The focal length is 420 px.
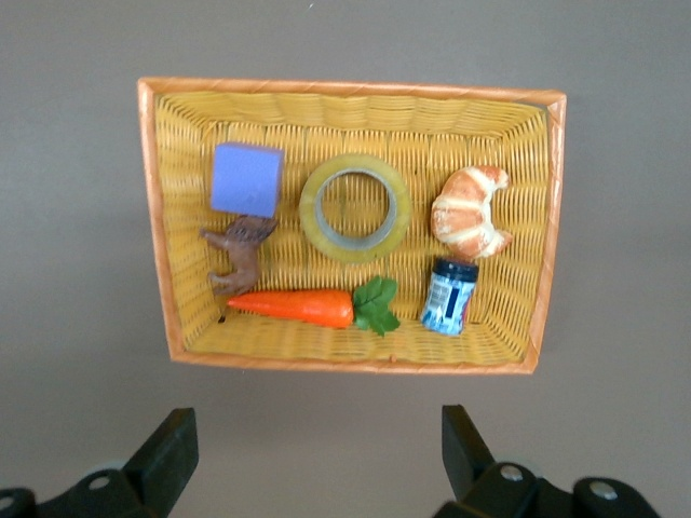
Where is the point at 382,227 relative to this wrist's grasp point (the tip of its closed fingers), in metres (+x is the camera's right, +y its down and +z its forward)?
(0.048, -0.096, 0.285)

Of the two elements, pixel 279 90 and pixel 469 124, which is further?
pixel 469 124

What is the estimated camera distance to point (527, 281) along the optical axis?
446 millimetres

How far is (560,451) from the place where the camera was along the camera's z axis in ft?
1.77

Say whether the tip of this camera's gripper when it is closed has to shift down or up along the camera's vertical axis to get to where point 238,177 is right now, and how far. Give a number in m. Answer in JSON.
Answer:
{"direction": "up", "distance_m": 0.138}

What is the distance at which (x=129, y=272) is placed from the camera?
1.584 feet

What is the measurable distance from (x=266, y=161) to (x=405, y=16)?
209 millimetres

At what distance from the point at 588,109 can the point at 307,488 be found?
1.870ft

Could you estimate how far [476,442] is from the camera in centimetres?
12.1

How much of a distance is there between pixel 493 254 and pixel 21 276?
0.54 meters

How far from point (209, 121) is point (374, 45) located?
187 mm

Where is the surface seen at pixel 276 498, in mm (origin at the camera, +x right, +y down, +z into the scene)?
(-95, 318, 555)

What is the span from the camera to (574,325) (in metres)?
0.50

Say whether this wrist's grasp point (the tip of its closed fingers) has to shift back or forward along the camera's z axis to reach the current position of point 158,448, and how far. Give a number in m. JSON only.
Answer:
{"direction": "back", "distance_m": 0.044}

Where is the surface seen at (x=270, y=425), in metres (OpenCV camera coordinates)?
(-0.099, 0.210, 0.530)

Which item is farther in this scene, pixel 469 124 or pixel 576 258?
pixel 576 258

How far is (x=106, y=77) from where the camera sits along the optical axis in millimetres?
435

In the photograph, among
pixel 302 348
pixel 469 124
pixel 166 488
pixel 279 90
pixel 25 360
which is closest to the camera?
pixel 166 488

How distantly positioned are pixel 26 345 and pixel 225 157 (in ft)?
1.19

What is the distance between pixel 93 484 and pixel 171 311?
0.35 metres

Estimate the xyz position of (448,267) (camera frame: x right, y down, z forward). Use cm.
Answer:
(10.6, 0.7, 44.2)

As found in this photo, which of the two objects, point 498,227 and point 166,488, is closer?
point 166,488

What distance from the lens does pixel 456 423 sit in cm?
13.2

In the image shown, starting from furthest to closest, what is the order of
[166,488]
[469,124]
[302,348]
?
[302,348], [469,124], [166,488]

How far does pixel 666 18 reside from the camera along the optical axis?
422mm

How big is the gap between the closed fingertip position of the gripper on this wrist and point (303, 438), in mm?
410

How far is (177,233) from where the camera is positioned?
0.42 metres
